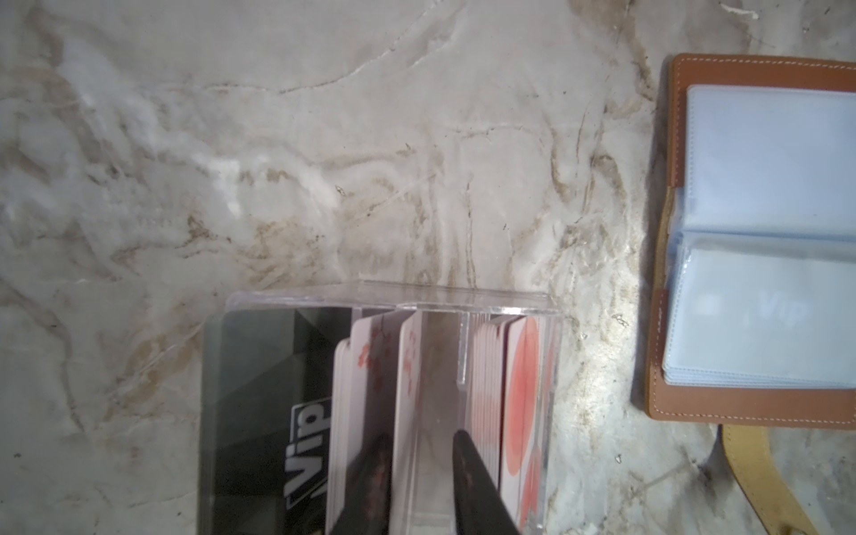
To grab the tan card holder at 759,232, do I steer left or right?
right
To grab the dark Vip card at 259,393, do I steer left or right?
left
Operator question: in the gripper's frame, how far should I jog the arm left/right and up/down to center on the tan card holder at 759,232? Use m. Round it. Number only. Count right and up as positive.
0.15, 0.05
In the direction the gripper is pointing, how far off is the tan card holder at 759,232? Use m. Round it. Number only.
0.07
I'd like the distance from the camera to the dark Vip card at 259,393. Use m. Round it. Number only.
0.08
